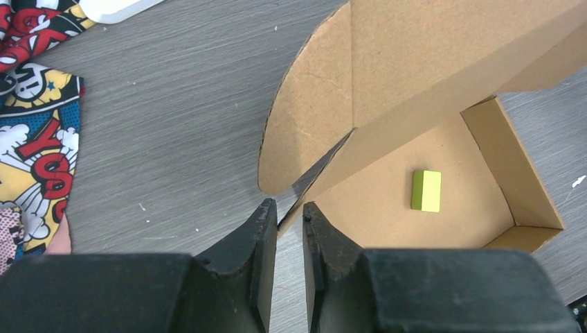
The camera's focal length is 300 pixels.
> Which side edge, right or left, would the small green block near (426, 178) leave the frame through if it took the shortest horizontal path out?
Right.
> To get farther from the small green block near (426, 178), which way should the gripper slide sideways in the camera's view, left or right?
Left.
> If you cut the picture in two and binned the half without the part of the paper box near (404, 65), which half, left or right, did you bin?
Left.
